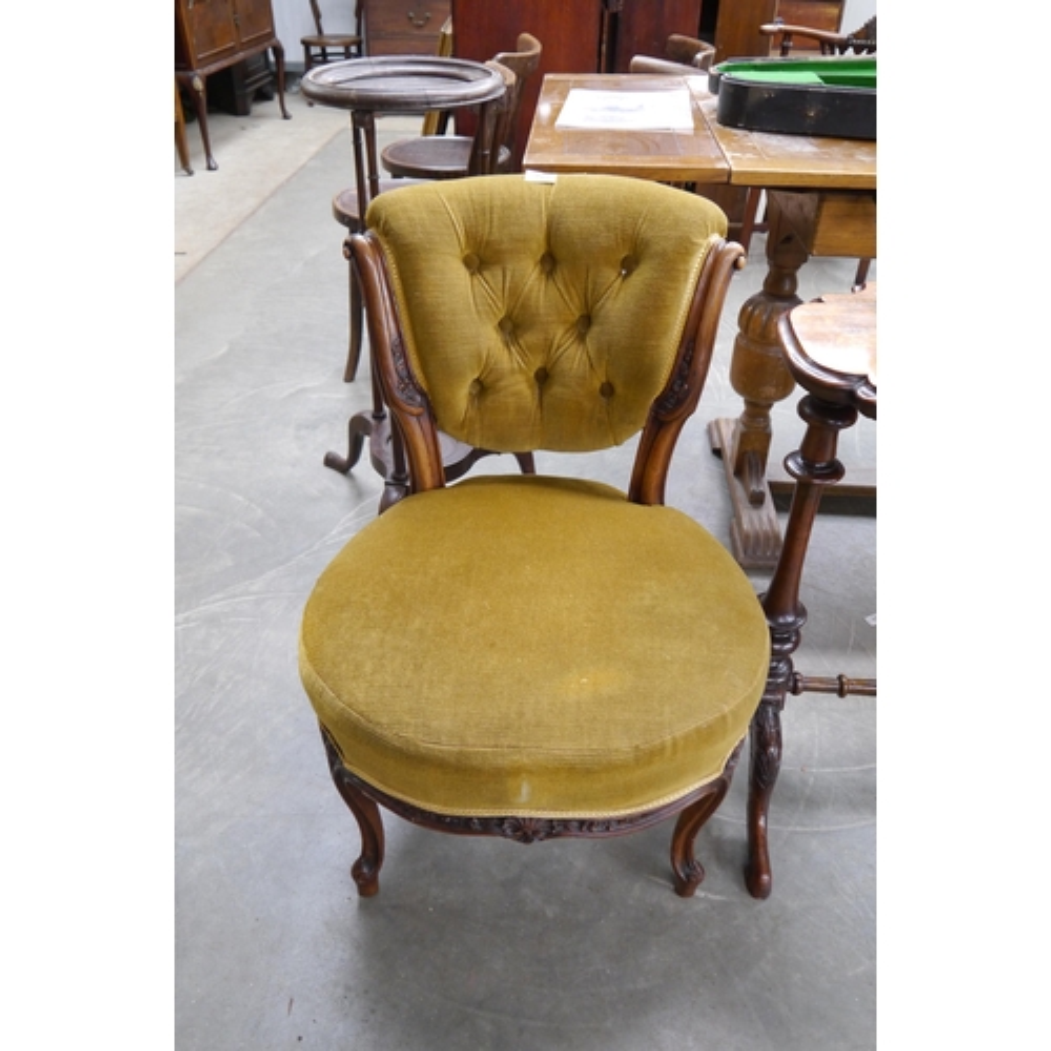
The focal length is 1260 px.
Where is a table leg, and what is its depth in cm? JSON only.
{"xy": [787, 619], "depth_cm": 162.6}
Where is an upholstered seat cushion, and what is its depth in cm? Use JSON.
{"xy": [532, 652], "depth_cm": 133.7}
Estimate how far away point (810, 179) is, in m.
1.73
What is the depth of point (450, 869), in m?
1.67
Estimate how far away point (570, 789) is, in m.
1.31
